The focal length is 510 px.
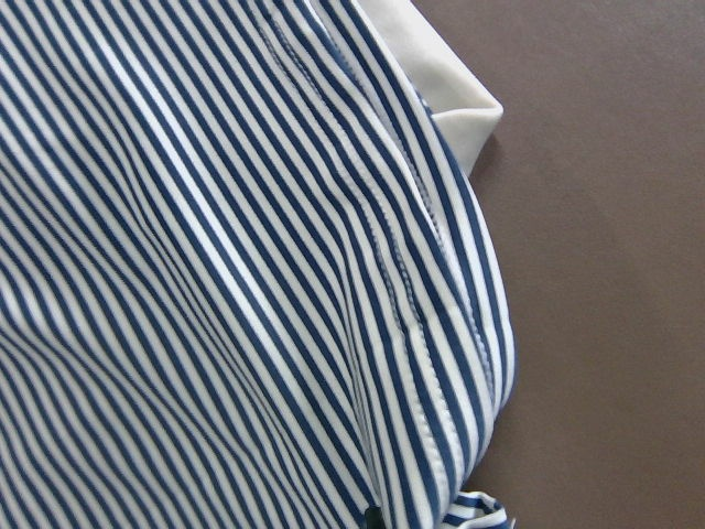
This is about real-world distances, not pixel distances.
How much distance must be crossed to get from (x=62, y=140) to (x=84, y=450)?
113mm

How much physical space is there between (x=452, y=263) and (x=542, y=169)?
56 mm

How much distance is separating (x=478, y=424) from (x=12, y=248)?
0.572 feet

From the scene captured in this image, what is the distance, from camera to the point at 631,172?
18.5 cm

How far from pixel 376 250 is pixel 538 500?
0.106 metres

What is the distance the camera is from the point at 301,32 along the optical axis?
186 mm

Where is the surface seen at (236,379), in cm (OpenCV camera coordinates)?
(-4.0, 4.0, 17.5)

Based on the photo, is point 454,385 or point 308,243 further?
point 308,243

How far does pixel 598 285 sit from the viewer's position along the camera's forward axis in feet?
0.601

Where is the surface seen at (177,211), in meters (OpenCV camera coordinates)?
(-0.062, -0.018, 0.179)

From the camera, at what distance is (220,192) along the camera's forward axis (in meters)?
0.185

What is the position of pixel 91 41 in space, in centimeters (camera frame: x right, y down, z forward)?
(-9.7, -8.2, 18.9)

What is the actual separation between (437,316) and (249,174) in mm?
85

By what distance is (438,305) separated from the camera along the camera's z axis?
0.521 feet

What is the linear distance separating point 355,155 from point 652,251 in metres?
0.112

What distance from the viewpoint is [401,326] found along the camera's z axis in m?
0.159

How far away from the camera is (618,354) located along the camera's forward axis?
0.596 ft

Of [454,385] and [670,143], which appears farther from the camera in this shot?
[670,143]

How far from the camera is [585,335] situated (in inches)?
7.19

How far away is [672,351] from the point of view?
181 mm

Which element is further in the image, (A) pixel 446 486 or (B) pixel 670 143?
(B) pixel 670 143
